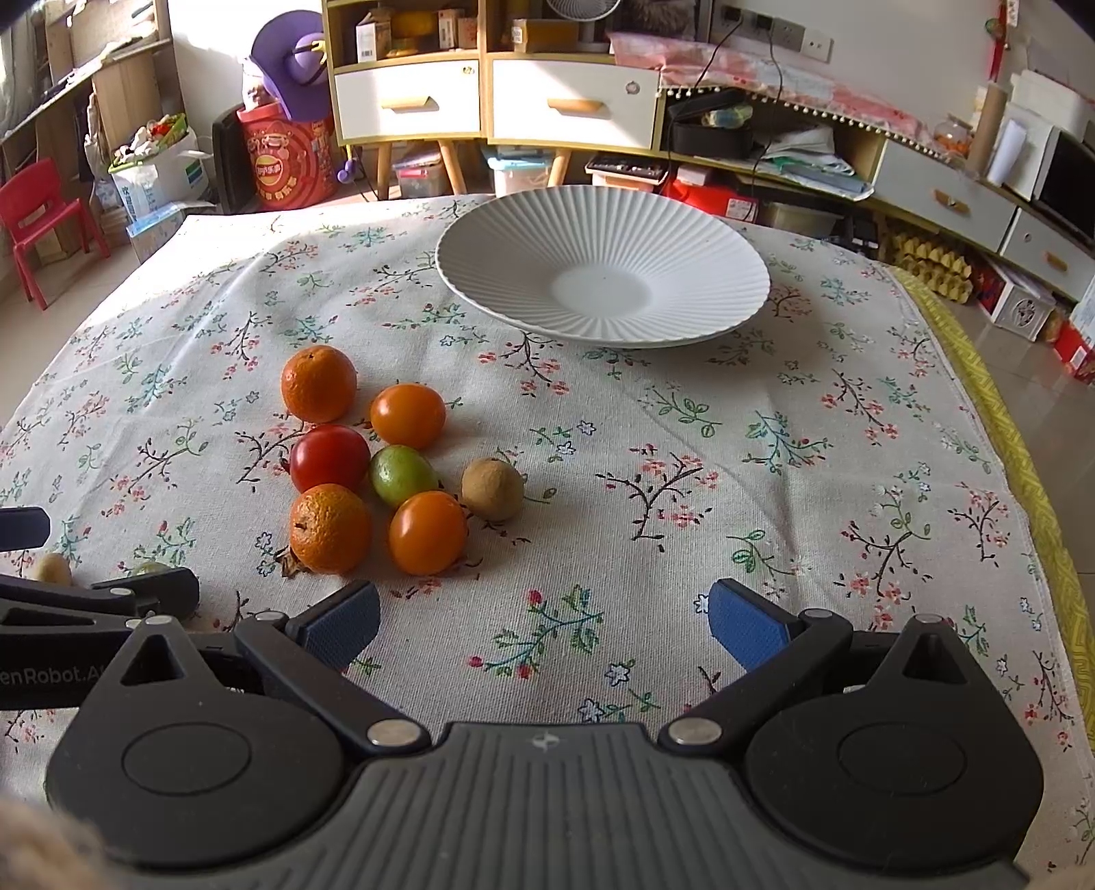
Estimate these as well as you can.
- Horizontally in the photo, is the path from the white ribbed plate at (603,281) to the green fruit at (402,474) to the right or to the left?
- left
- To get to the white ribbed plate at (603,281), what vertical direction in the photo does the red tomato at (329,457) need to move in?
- up
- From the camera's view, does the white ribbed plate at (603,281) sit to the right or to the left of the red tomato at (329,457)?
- right
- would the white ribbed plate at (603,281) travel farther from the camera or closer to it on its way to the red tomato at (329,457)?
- closer
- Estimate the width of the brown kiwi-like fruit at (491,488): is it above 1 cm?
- yes
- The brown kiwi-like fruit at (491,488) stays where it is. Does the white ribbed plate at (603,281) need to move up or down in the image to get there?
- down
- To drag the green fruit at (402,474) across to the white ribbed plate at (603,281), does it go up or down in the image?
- up
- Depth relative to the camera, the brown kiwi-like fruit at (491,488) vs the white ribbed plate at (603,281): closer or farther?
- closer
